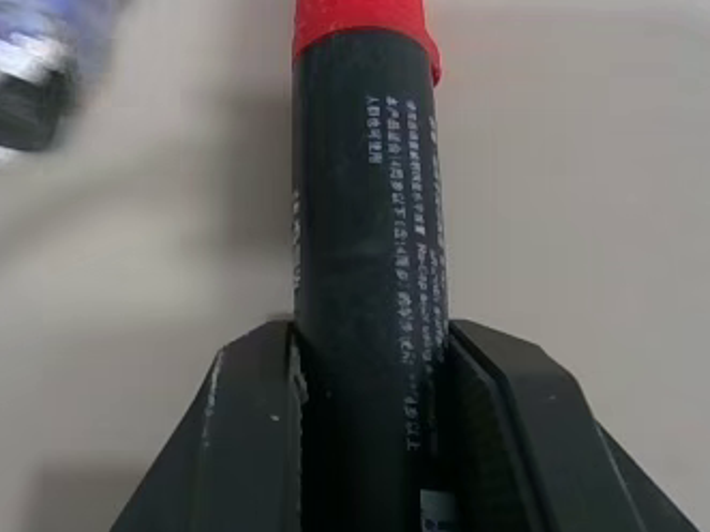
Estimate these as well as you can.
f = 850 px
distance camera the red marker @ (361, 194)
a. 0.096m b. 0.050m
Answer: a
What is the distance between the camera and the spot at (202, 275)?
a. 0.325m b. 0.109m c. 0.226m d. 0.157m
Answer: b
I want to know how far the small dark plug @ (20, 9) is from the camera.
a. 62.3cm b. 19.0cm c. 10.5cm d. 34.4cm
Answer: c
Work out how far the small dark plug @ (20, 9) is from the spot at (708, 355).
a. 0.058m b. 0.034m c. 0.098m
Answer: c
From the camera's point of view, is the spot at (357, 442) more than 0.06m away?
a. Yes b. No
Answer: a
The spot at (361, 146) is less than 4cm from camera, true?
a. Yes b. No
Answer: b
